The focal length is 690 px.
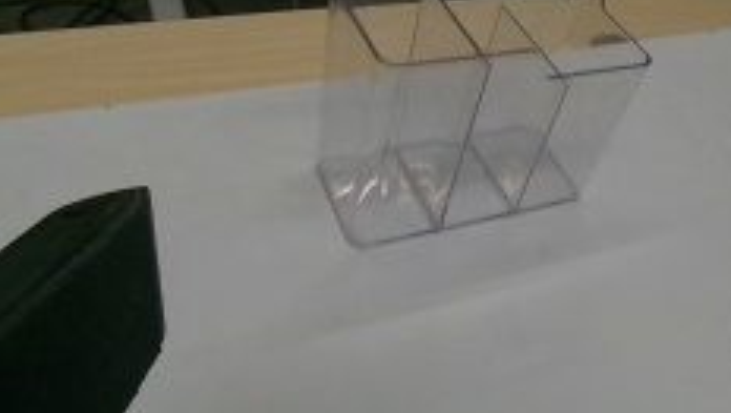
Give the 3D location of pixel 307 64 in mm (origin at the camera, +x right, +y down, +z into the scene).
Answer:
(-35, -88, 428)

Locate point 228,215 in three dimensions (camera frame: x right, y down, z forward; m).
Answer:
(-0.061, 0.004, 0.312)

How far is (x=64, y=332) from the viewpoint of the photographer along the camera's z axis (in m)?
0.074

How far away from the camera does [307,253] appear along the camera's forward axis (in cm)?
30.2

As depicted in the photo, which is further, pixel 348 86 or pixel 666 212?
pixel 666 212

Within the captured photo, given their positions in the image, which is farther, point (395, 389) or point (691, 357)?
point (691, 357)

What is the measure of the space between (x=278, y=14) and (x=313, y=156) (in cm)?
15.8

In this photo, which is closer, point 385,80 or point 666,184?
point 385,80

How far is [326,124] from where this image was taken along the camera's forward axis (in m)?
0.309

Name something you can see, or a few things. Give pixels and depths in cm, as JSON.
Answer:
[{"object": "organiser", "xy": [471, 105], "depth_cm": 25.9}]

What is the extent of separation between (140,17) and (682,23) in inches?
48.27

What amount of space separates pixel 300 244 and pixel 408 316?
5.8cm

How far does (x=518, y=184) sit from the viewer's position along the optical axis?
312mm

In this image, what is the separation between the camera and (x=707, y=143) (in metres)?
0.385

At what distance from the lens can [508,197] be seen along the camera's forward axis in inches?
12.48

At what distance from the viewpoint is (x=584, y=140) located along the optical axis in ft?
1.000

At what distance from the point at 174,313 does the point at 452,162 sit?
12.7 cm

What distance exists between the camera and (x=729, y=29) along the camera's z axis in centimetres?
47.6
